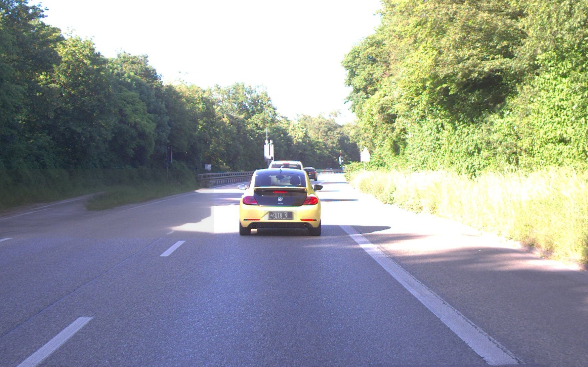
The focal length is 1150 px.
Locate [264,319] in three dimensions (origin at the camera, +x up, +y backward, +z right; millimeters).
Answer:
(-1329, -11329, -293)

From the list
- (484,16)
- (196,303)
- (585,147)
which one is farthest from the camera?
(484,16)

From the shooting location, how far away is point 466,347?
32.4 ft

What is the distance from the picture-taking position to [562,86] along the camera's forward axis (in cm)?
3491

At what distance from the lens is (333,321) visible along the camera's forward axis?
11322mm

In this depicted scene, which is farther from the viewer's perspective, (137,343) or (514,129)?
(514,129)

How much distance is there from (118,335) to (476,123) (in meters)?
40.2

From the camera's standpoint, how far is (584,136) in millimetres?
30986

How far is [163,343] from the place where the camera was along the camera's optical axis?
9.74 meters

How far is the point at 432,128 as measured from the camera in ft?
208

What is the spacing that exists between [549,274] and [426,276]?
1848 mm

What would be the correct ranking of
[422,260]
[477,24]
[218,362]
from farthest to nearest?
1. [477,24]
2. [422,260]
3. [218,362]

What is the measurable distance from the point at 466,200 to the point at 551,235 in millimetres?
11138

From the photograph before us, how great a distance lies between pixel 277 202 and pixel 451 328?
12.8 m

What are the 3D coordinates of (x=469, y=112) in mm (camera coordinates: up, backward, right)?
(3014, -49188, 7499)

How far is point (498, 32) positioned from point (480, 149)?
7340 millimetres

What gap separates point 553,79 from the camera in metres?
36.1

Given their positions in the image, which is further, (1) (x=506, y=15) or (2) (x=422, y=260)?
(1) (x=506, y=15)

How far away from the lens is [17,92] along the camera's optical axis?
79251 mm

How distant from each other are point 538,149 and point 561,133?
5.79 metres

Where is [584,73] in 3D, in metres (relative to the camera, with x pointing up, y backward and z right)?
(2.85, -30.01, 7.56)

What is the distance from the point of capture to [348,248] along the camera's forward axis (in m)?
20.8

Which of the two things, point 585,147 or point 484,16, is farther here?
point 484,16
